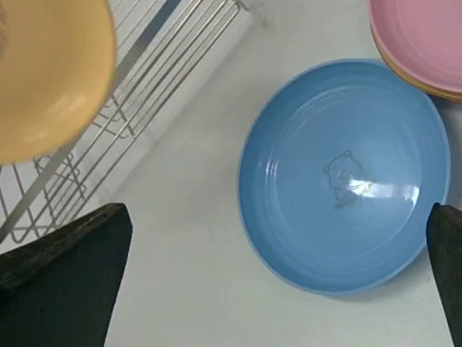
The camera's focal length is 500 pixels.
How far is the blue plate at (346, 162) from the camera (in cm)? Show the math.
True span ≈ 19.1 cm
Edge pixels: (290, 283), (394, 75)
Span in pixels = √((394 − 290)² + (283 − 75)²) = 233 px
Distance = focal length × true span / span in pixels = 500 × 19.1 / 233 = 41.0 cm
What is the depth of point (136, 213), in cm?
57.6
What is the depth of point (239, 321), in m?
0.459
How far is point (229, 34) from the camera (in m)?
0.555
